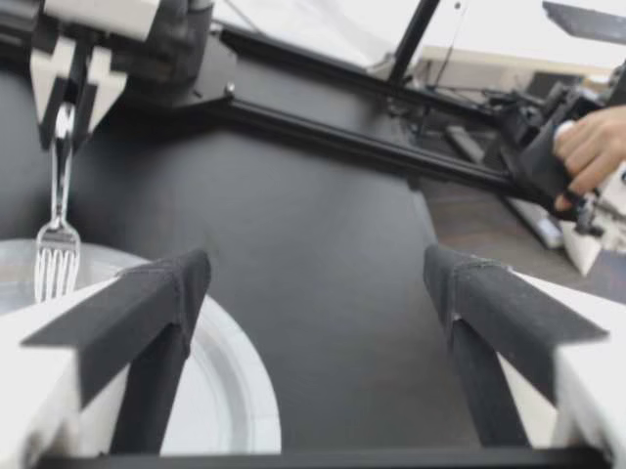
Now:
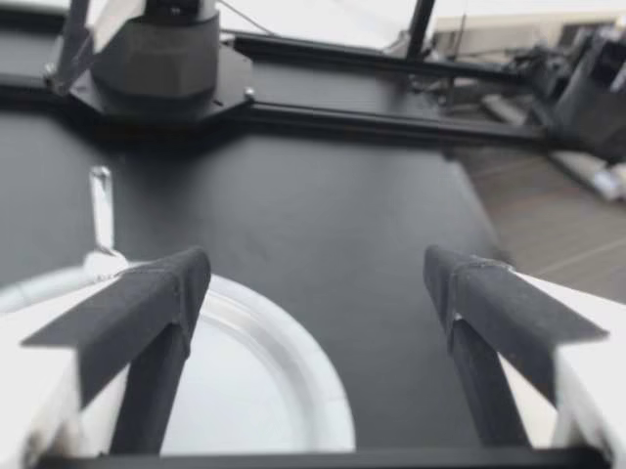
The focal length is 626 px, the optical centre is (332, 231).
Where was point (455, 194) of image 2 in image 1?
[414, 225]
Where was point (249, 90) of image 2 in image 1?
[231, 86]
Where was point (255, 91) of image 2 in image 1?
[236, 88]
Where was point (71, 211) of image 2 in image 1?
[28, 180]
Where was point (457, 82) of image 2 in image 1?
[432, 113]
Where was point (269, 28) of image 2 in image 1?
[258, 27]
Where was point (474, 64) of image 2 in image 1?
[452, 98]
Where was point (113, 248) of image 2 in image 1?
[69, 226]
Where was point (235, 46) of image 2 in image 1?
[222, 38]
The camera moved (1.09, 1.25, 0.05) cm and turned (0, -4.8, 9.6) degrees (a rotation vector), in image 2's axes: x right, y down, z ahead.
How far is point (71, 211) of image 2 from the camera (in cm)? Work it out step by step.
Match in image 1: (28, 180)
Lens distortion: small
Corrected for the turn = (28, 180) rotated by (0, 4.8, -9.6) degrees = (86, 227)
Shift in y = 227 - 211 = 16 px
Pixels from centre = 227 - 231 = -4 px
Depth = (focal length × move down - pixels from centre × move ahead) / shift = (626 × 1.25 - (-4) × 0.05) / 16 = (782.5 - (-0.2)) / 16 = 782.7 / 16 = 48.9 cm
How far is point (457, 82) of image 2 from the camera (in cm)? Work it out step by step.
Match in image 1: (432, 113)
Lens distortion: small
Corrected for the turn = (432, 113) rotated by (0, 4.8, -9.6) degrees = (465, 91)
Shift in y = 91 - 82 = 9 px, too small to triangulate
Depth ≈ 85.6 cm
